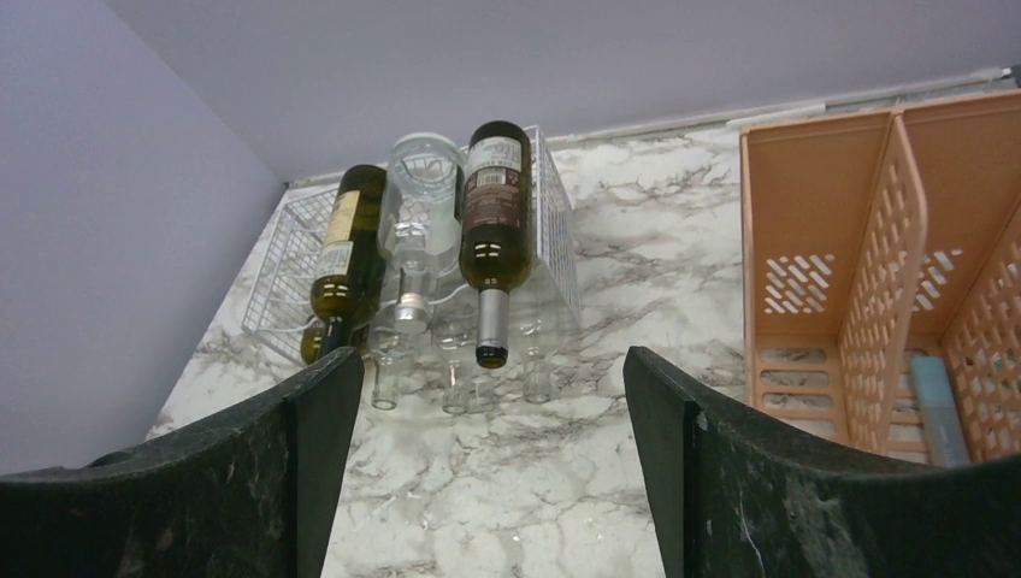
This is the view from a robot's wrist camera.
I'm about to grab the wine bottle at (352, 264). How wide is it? 0.066 metres
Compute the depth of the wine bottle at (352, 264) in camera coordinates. 0.556 metres
